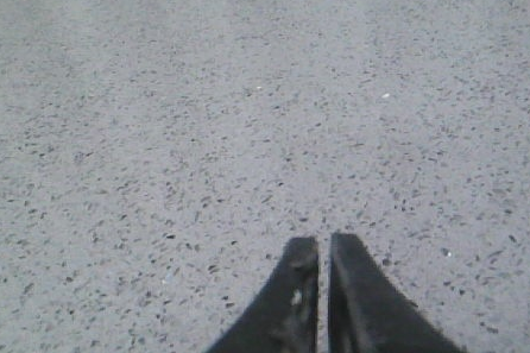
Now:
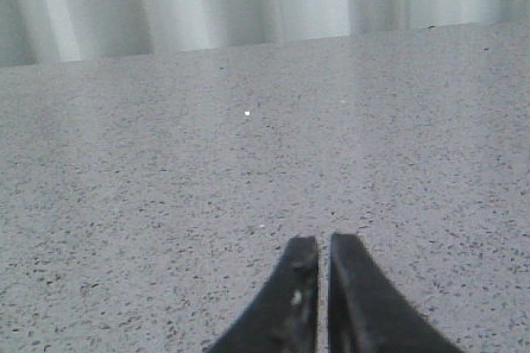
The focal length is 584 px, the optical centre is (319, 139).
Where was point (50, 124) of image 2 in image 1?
[32, 4]
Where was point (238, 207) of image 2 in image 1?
[233, 71]
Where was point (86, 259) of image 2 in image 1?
[78, 130]
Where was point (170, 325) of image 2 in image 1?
[169, 185]
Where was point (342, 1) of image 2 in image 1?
out of view
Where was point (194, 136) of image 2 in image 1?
[183, 5]
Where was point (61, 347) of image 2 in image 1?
[59, 213]
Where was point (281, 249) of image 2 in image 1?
[280, 107]
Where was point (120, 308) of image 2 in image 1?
[117, 173]
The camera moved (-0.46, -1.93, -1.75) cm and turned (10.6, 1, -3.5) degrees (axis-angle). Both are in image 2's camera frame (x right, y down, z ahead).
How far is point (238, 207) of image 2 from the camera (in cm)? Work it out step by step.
In image 1: (233, 71)
Lens distortion: small
Without the rotation = (233, 71) rotated by (-10.6, -1, 3.5) degrees = (224, 174)
Disparity in y = 174 - 207 = -33 px
Pixels from centre = 174 - 139 = 35 px
Depth = (focal length * move down - pixels from centre * move ahead) / disparity = (584 * (-1.93) - 35 * (-1.75)) / (-33) = (-1127.12 - (-61.25)) / (-33) = -1065.87 / (-33) = 32.3 cm
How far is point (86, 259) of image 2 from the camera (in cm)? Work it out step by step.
In image 1: (78, 130)
Lens distortion: small
Without the rotation = (78, 130) rotated by (-10.6, -1, 3.5) degrees = (61, 224)
Disparity in y = 224 - 259 = -35 px
Pixels from centre = 224 - 139 = 85 px
Depth = (focal length * move down - pixels from centre * move ahead) / disparity = (584 * (-1.93) - 85 * (-1.75)) / (-35) = (-1127.12 - (-148.75)) / (-35) = -978.37 / (-35) = 28.0 cm
